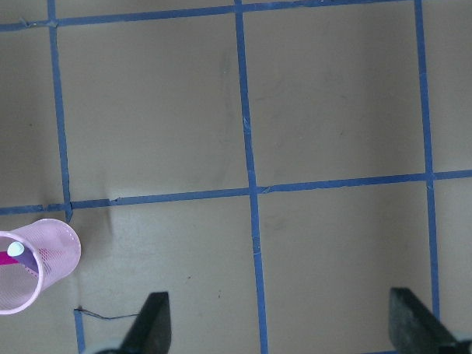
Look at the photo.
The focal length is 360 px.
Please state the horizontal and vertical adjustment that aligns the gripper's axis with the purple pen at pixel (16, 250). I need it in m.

Go 0.249m left and 0.049m down.

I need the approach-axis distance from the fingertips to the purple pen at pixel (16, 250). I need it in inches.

Close to 7.8in.

